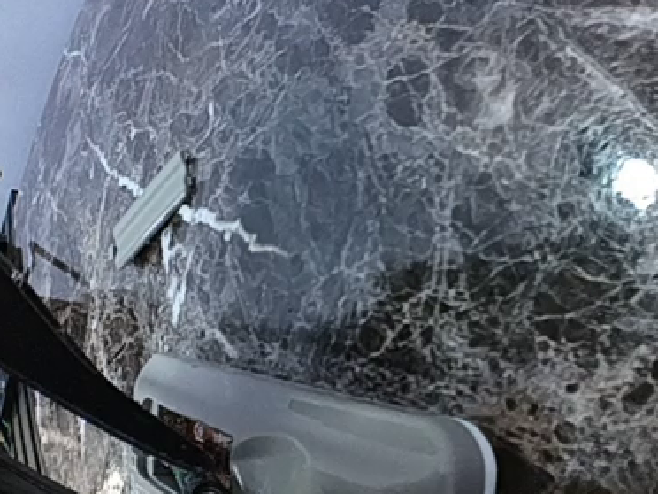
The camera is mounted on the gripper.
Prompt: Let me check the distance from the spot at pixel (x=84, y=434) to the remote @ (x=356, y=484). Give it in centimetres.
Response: It's about 23.2 centimetres.

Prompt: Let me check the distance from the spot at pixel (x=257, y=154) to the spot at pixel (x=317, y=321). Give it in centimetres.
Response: It's about 6.5 centimetres.

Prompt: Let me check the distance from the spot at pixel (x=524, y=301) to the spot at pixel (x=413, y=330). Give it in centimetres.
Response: It's about 2.7 centimetres.

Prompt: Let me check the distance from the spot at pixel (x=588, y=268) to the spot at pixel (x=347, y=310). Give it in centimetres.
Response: It's about 6.1 centimetres.

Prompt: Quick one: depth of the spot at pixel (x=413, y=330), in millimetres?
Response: Close to 123 millimetres.

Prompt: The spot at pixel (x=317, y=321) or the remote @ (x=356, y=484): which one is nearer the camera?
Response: The remote @ (x=356, y=484), I think.

